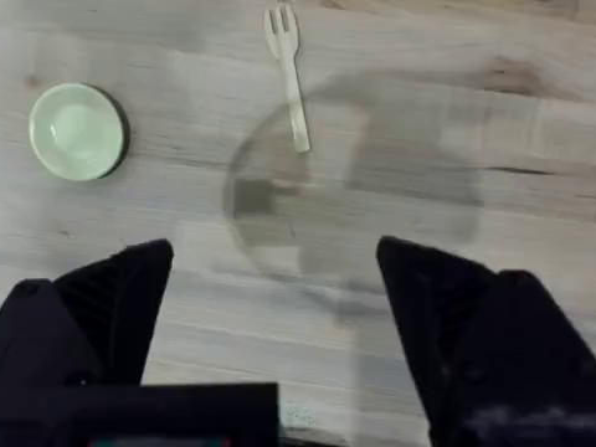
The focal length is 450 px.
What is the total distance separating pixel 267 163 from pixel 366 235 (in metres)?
0.104

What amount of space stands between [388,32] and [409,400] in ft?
1.048

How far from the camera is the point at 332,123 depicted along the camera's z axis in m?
0.370

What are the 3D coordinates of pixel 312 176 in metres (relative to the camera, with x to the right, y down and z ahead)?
(0.012, -0.039, 0.380)

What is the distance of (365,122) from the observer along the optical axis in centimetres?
37.0

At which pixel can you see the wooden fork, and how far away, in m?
[288, 75], 0.358 m

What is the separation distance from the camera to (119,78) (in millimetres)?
364

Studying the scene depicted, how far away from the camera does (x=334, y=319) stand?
1.340 feet

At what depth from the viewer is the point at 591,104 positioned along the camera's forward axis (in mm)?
365

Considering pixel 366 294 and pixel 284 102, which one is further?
pixel 366 294

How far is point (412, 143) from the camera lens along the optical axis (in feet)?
1.223

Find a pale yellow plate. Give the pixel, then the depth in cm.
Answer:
(77, 130), 37.0 cm

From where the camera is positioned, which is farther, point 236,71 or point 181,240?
point 181,240

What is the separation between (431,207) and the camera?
38.4cm

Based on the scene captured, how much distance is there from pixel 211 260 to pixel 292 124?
0.448 feet

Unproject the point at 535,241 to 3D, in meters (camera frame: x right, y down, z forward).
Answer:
(0.197, 0.015, 0.390)

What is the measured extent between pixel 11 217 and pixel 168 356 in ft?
0.621

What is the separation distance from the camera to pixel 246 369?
0.421 meters
